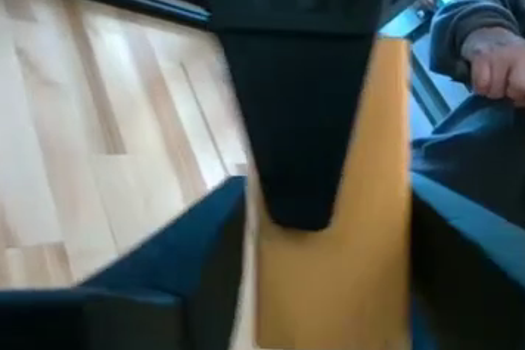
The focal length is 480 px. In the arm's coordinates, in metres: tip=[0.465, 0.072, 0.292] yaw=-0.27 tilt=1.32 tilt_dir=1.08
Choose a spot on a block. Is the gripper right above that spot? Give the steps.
Block: pixel (344, 201)
Going straight down, the gripper lands at: (320, 198)
Gap right in the image ≈ -0.005 m (measured in the arm's xy plane; from this camera angle, the point appears right of the landing spot)
Gap up in the image ≈ -0.012 m
Image right, in the arm's axes = (cos(yaw), sin(yaw)) = (cos(-0.27), sin(-0.27)) = (0.964, -0.267)
Image up, in the arm's axes = (-sin(yaw), cos(yaw)) = (0.267, 0.964)
Move = gap right × image right + gap up × image up = -0.005 × (0.964, -0.267) + (-0.012) × (0.267, 0.964) = (-0.008, -0.010) m
Goal = tip + move = (0.465, 0.072) + (-0.008, -0.010) = (0.457, 0.062) m
Length of the move = √((-0.008)² + (-0.010)²) = 0.013 m
Lined up (within 0.02 m)? 0.013 < 0.02, so yes
